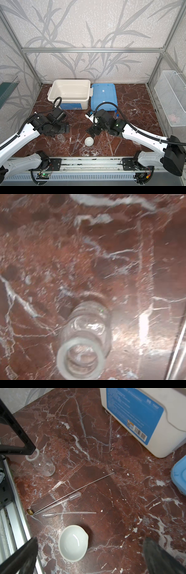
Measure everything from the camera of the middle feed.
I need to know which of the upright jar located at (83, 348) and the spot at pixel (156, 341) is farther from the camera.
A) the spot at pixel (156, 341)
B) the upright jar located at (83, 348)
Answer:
A) the spot at pixel (156, 341)
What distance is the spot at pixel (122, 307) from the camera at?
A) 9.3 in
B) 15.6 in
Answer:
A) 9.3 in
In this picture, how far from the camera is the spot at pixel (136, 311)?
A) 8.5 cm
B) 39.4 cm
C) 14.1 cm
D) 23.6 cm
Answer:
D) 23.6 cm
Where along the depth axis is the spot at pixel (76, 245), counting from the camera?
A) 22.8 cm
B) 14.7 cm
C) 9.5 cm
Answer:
A) 22.8 cm
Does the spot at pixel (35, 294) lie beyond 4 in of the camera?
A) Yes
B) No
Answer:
A) Yes
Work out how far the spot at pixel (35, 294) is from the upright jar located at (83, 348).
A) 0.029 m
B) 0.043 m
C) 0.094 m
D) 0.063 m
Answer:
C) 0.094 m
